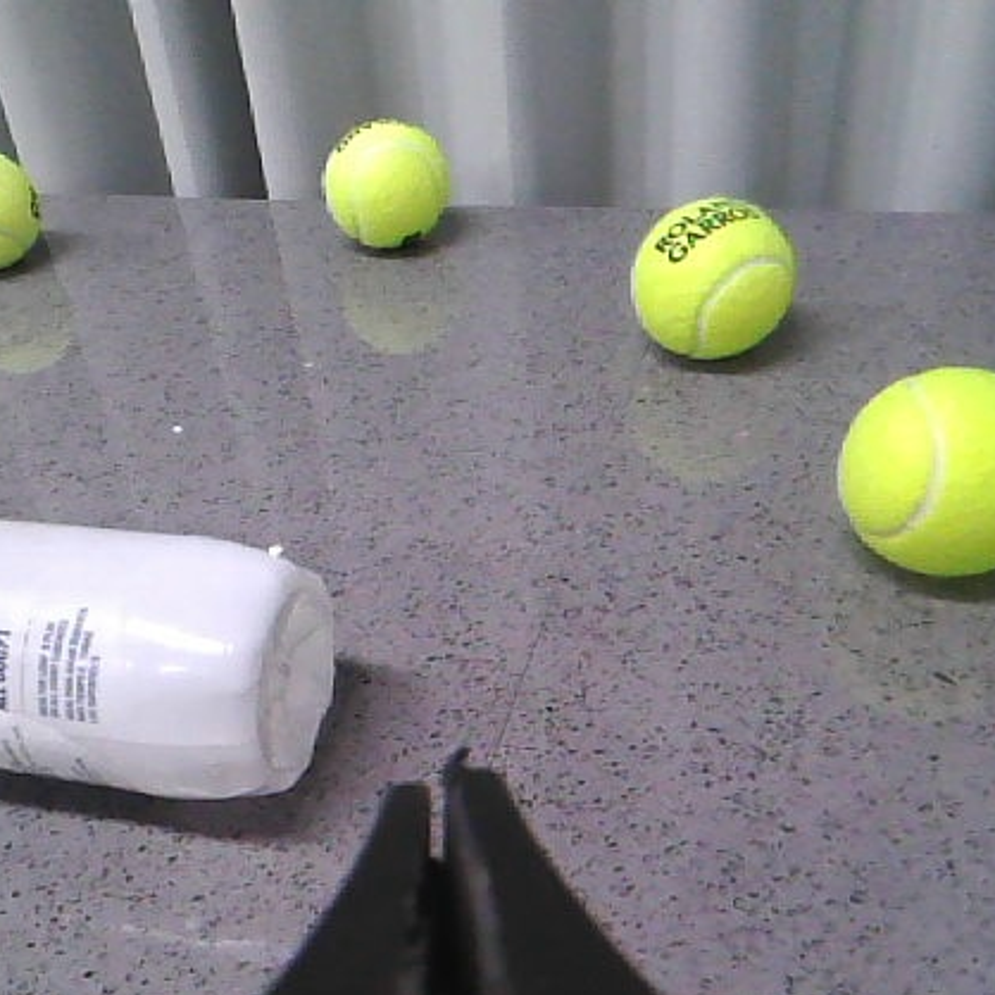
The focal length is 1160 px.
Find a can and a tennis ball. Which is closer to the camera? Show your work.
Can: at (132, 660), depth ≈ 27.6 cm
Tennis ball: at (950, 462), depth ≈ 34.7 cm
Comparison: 27.6 < 34.7
Closer to the camera: can
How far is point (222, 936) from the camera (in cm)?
29.4
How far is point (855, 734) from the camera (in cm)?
32.8
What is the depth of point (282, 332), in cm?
57.5
